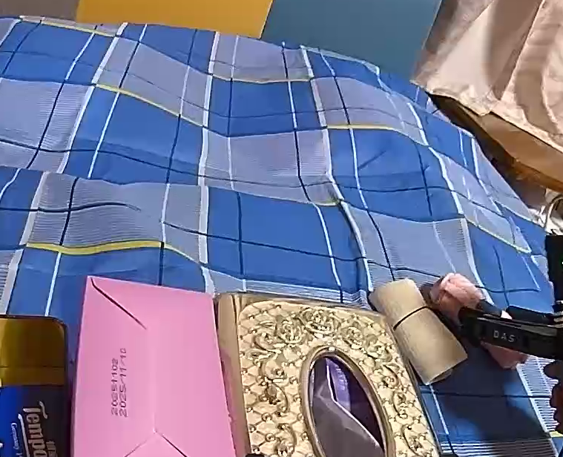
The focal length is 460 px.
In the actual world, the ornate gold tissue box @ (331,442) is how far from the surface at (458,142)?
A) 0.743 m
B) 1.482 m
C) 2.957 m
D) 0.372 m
A
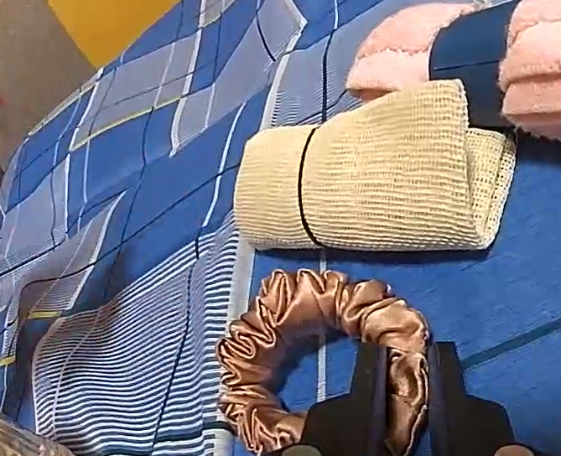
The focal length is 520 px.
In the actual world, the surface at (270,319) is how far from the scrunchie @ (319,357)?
0.020 m
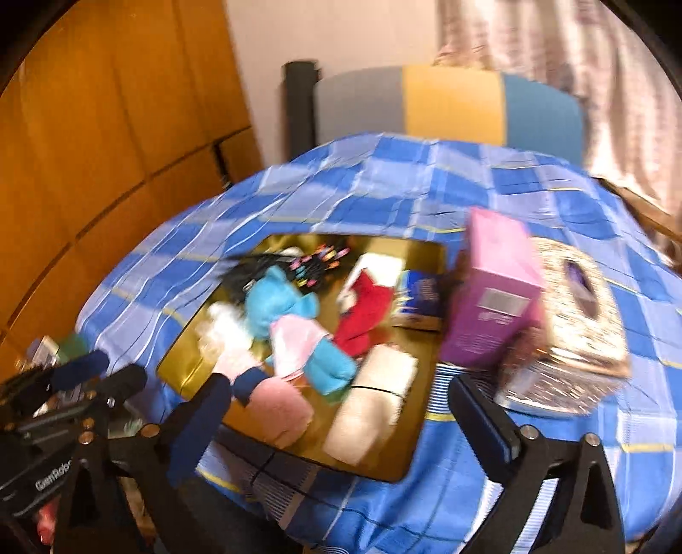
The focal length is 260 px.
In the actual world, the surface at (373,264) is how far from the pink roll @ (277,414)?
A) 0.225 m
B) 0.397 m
A
